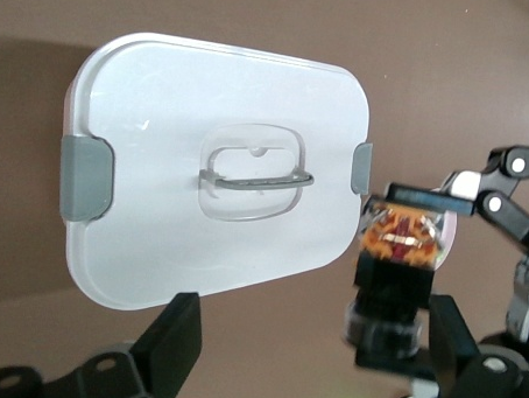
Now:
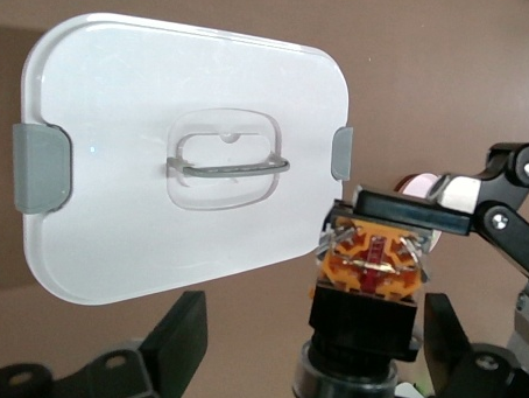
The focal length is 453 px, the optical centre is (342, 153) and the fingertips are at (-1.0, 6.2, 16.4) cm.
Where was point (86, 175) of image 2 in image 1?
[126, 185]
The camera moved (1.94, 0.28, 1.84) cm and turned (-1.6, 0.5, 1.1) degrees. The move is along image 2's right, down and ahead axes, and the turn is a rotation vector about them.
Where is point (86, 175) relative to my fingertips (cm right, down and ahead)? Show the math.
Match in image 1: (126, 185)
Lens distortion: small
Without the rotation = (126, 185) rotated by (1.6, -0.5, -1.1) degrees = (122, 177)
Parallax in x = 122 − 86 = 36 px
Pixels from centre = 122 − 342 = -220 px
Depth = (focal length × move right − pixels from centre × move ahead) ÷ parallax = (453 × 1.94 − (-220) × 1.84) ÷ 36 = (878.82 − (-404.8)) ÷ 36 = 1283.62 ÷ 36 = 35.7 cm
Right of the camera ≈ -20.4 cm
Down from the camera ≈ 1.8 cm
Offset = (right, down, depth) − fingertips = (-20.4, 1.8, 35.7) − (-1.0, 6.2, 16.4) = (-19.4, -4.4, 19.3) cm
Between the fingers? no
